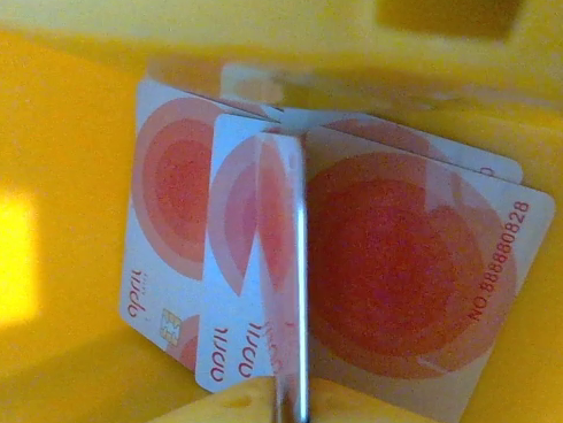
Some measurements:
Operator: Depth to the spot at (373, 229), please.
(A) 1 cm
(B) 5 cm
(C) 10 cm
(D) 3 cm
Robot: (C)
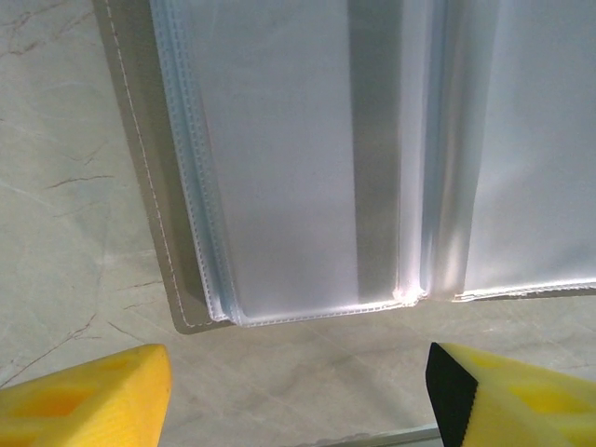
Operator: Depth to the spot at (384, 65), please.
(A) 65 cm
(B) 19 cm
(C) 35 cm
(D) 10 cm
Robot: (D)
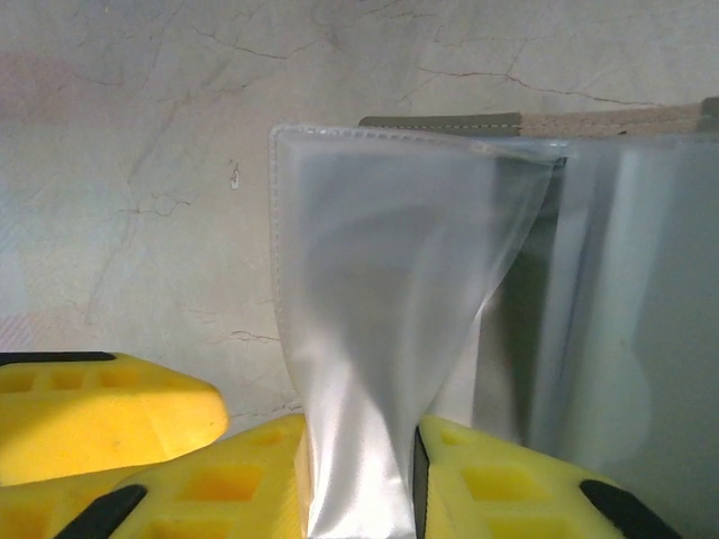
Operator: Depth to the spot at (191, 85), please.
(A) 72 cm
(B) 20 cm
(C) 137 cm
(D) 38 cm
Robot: (B)
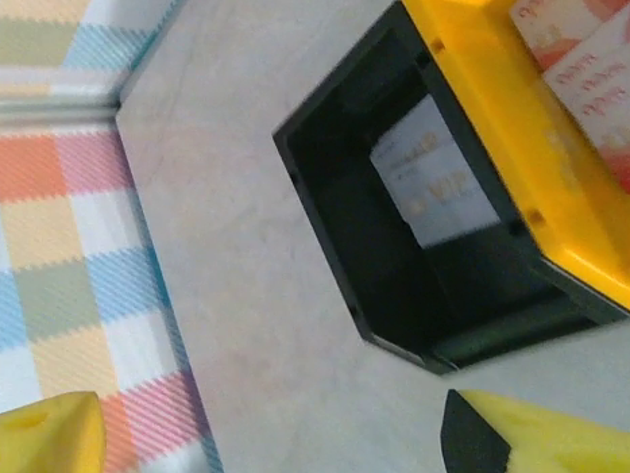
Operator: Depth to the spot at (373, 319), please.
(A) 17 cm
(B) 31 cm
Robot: (B)
